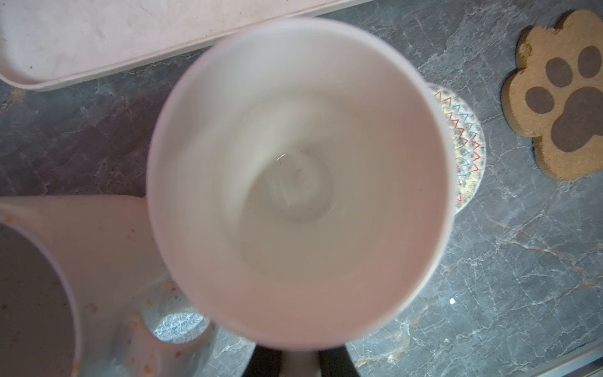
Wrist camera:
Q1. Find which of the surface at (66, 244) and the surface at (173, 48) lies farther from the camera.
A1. The surface at (173, 48)

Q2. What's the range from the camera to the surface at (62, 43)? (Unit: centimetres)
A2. 16.5 centimeters

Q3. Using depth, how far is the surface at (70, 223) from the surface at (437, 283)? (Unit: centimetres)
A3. 23.6 centimeters

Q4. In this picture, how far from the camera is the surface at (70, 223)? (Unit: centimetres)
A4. 8.7 centimeters

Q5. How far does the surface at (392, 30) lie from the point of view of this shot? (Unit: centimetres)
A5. 17.4 centimeters

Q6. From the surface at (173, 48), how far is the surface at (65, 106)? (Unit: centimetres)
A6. 9.7 centimeters

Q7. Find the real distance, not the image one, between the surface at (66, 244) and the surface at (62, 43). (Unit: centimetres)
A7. 18.1 centimeters

